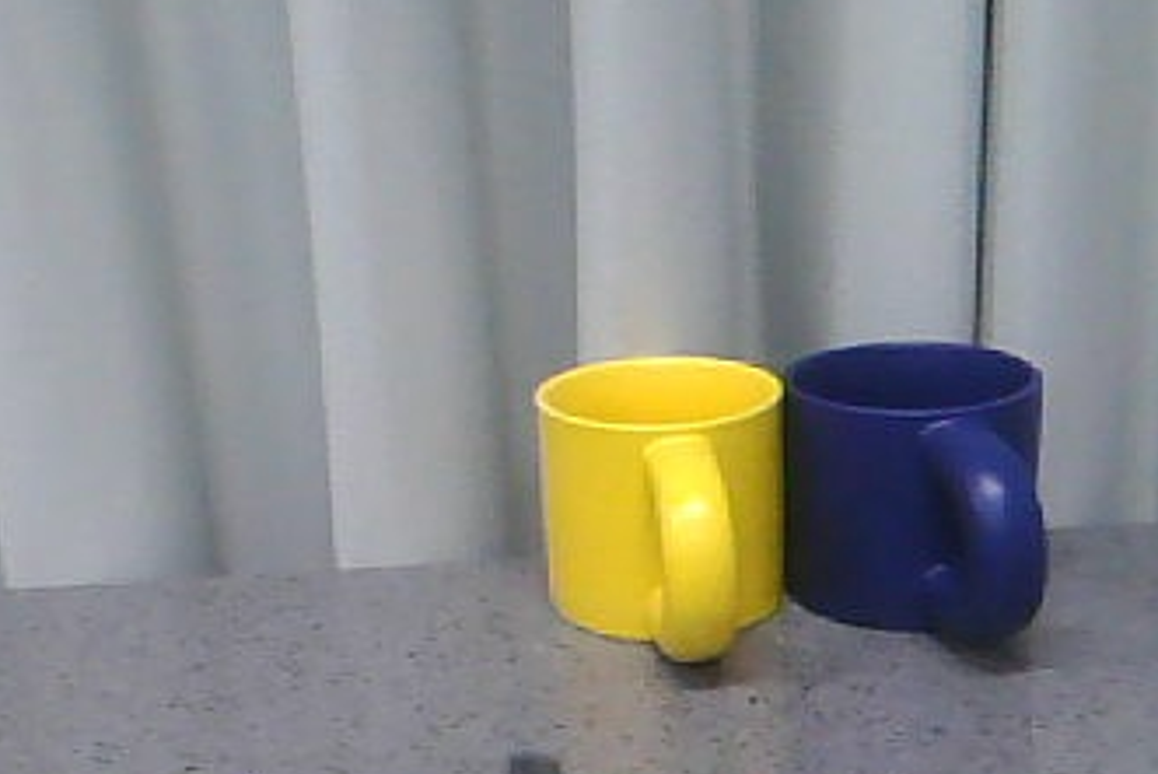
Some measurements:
Which side edge of the image, right or left, would the dark blue mug at pixel <918, 523> reach if pushed sideways along the longest route out?
Answer:
Left
Printed on a clear overhead transparency and flipped over, which side of the yellow mug at pixel <659, 446> would the dark blue mug at pixel <918, 523> show up on, left or right?
Answer:
Left
